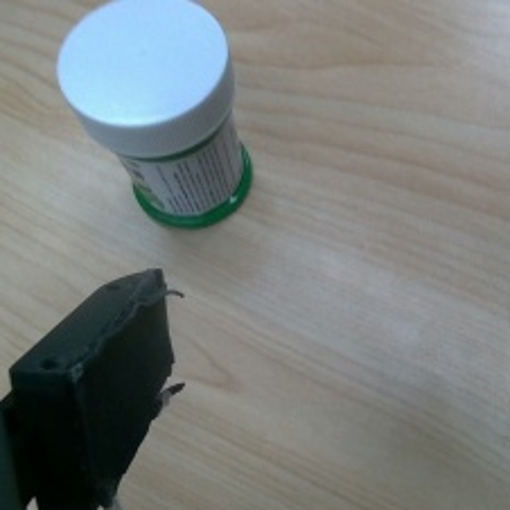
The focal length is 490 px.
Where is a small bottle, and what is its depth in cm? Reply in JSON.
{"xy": [145, 66], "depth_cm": 11.4}
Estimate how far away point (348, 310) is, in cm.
14.9
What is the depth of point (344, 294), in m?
0.151
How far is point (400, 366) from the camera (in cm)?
14.3
